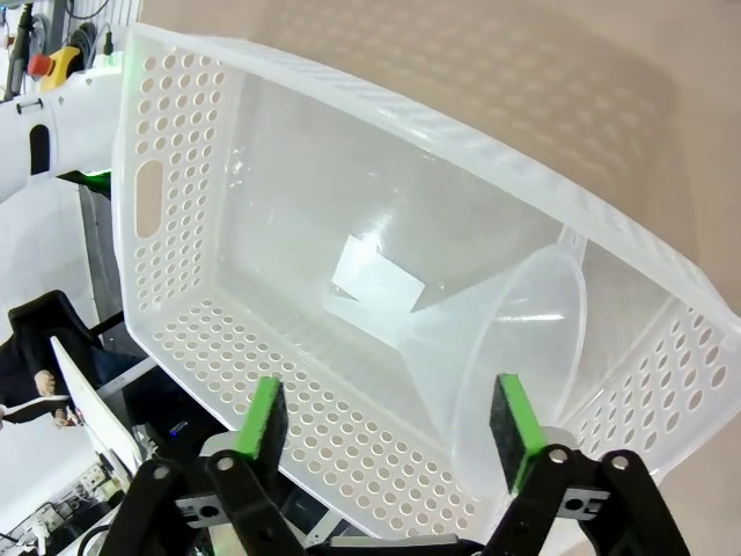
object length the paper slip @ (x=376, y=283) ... 5.1 cm.
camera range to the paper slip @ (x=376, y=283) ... 23.3 cm.
